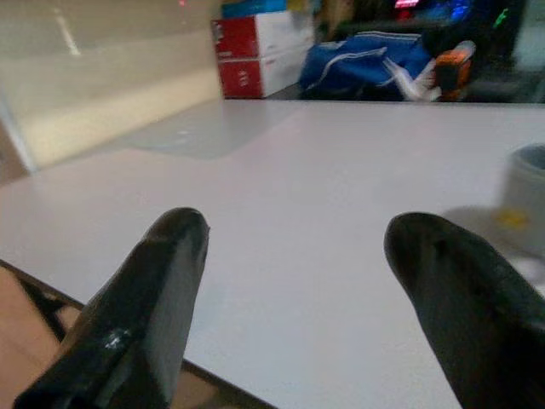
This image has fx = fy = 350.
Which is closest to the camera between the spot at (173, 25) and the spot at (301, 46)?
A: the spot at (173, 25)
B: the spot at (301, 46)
A
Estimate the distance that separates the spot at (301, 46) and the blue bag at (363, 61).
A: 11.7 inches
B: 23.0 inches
A
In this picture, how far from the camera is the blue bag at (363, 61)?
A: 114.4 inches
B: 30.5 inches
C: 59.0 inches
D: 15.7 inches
B
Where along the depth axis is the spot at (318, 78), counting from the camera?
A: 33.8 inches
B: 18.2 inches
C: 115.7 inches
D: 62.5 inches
A
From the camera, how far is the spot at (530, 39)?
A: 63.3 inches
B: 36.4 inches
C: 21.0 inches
B
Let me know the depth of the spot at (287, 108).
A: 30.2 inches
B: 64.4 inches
A
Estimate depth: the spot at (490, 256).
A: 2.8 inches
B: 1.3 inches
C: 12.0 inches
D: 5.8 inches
A
